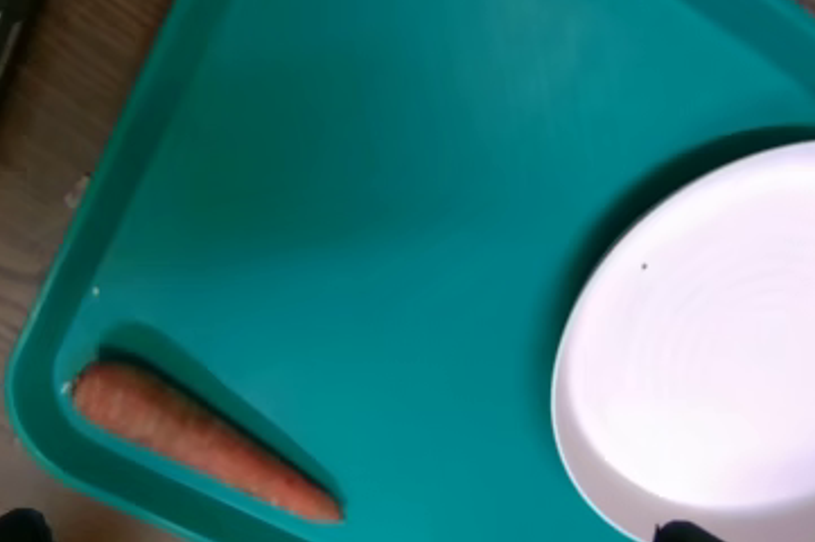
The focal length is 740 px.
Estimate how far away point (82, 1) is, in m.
0.255
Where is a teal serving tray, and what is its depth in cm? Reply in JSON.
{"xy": [466, 59], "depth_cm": 26.2}
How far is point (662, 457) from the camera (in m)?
0.325
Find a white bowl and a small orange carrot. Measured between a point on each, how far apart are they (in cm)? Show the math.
White bowl: pixel (791, 353), depth: about 30.6 cm
Small orange carrot: pixel (134, 405), depth: about 28.3 cm
Offset in the image plane: about 26.9 cm
Depth offset = 30.6 - 28.3 = 2.3 cm
Total distance = sqrt(offset in the image plane^2 + depth offset^2) = sqrt(26.9^2 + 2.3^2) = 27.0 cm
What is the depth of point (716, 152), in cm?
27.5
